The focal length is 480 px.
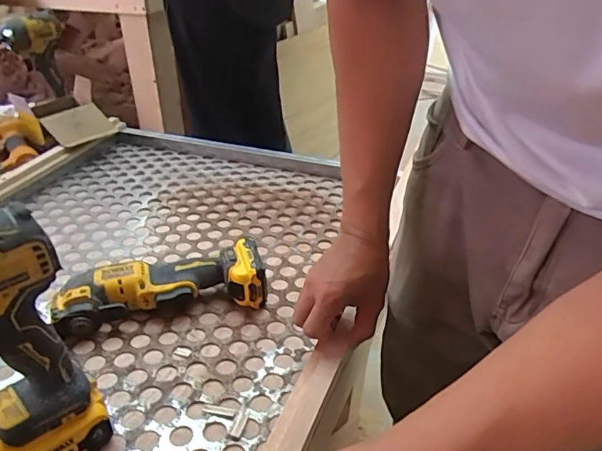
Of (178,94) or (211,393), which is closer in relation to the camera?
(211,393)

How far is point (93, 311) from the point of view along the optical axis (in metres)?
0.58

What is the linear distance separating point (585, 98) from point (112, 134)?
99.8 cm

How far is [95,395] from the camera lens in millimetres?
442

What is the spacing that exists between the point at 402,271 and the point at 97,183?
25.10 inches

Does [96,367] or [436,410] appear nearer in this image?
[436,410]

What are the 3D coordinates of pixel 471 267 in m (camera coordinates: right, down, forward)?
(0.167, 0.044, 0.484)

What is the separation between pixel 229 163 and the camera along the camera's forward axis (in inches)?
39.99

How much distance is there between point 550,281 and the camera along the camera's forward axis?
412 mm

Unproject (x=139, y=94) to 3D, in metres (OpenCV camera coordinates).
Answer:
(-0.534, -0.418, 1.662)

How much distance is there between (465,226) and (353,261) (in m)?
0.11

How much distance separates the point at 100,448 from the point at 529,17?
0.48 metres

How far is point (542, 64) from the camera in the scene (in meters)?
0.26

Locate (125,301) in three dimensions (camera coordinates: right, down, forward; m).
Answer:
(-0.224, 0.099, 0.599)

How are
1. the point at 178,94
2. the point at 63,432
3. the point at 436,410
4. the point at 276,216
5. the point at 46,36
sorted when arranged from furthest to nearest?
the point at 178,94 → the point at 46,36 → the point at 276,216 → the point at 63,432 → the point at 436,410

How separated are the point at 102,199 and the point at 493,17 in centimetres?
78.2

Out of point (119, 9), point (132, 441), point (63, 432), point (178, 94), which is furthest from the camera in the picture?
point (178, 94)

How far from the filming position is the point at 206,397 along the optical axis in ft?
1.66

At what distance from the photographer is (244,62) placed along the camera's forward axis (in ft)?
4.75

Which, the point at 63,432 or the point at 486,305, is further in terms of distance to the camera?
the point at 486,305

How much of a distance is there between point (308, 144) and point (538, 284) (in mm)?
1845

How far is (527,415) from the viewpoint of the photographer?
0.824 feet

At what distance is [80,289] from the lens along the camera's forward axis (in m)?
0.58
